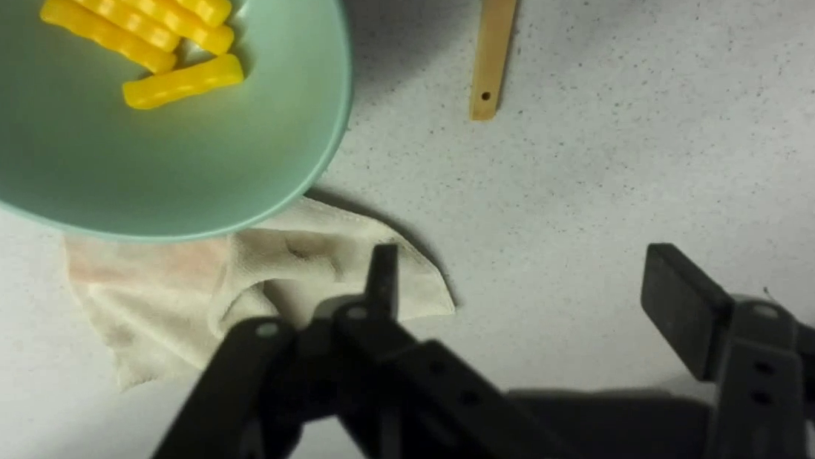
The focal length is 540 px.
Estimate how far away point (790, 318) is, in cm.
11.8
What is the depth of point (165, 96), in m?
0.255
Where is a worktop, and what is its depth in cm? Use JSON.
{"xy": [606, 115], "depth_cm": 31.8}
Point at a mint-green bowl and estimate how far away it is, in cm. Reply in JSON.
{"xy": [272, 131], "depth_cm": 24.4}
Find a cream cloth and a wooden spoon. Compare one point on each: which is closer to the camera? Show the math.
Cream cloth: pixel (162, 306), depth ~ 40.5 cm
Wooden spoon: pixel (500, 12), depth ~ 26.1 cm
Comparison: 26.1 < 40.5
Closer to the camera: wooden spoon
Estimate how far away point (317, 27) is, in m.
0.202
